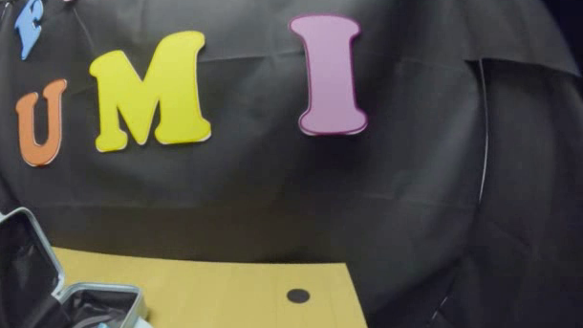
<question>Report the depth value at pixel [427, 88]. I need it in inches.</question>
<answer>approximately 28.9 inches</answer>
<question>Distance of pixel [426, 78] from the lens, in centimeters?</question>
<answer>approximately 73.1 centimeters</answer>
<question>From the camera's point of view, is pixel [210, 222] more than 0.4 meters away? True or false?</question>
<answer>true</answer>
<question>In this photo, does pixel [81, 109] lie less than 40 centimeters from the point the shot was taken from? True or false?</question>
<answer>false</answer>
